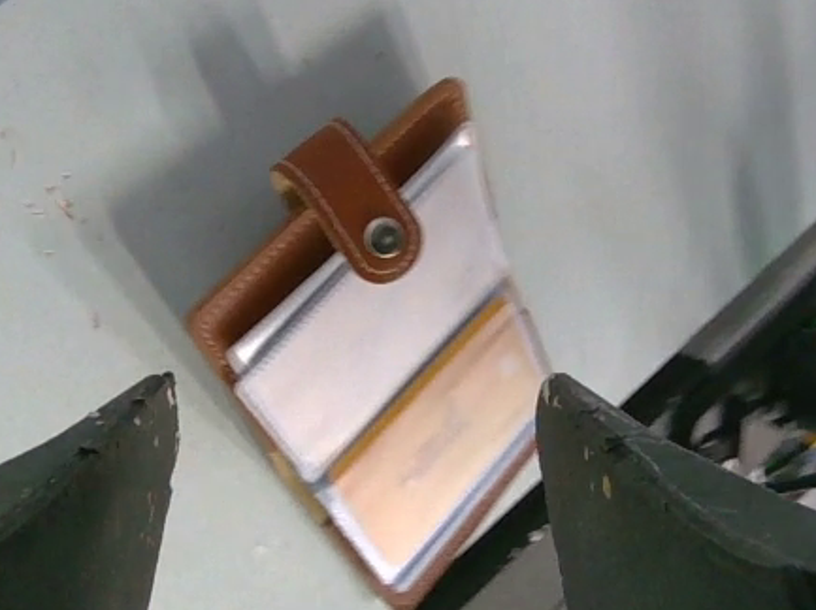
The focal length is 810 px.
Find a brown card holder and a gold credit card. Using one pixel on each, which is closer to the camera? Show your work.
Brown card holder: at (340, 176), depth ≈ 19.2 cm
Gold credit card: at (411, 469), depth ≈ 26.7 cm
Compare the depths: 19.2 < 26.7
Closer to the camera: brown card holder
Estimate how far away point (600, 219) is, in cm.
31.5
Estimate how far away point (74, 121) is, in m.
0.185
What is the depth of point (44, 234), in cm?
18.6
